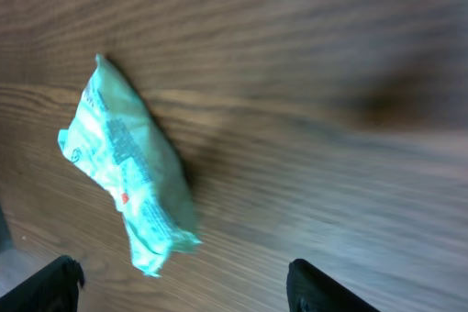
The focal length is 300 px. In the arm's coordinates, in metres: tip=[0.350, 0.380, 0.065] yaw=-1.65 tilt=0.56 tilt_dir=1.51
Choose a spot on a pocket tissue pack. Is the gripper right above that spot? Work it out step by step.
Pocket tissue pack: pixel (114, 143)
Going straight down, the gripper lands at: (268, 180)
Error right in the image ≈ -0.074 m
Error up in the image ≈ 0.014 m
Image right, in the arm's axes = (cos(yaw), sin(yaw)) = (cos(-1.65), sin(-1.65)) = (-0.079, -0.997)
Image up, in the arm's axes = (-sin(yaw), cos(yaw)) = (0.997, -0.079)
Move = error right · image right + error up · image up = -0.074 · (-0.079, -0.997) + 0.014 · (0.997, -0.079) = (0.020, 0.073) m
Target = tip + move = (0.350, 0.380) + (0.020, 0.073) = (0.370, 0.453) m
Distance to move = √(0.020² + 0.073²) = 0.076 m
Lined up (within 0.02 m)? 0.076 ≥ 0.02, so no
